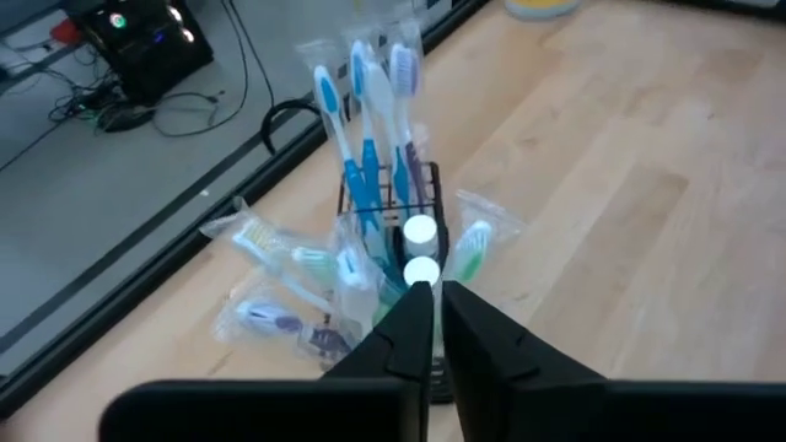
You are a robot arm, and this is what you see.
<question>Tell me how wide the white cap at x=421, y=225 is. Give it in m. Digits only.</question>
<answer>0.021</answer>
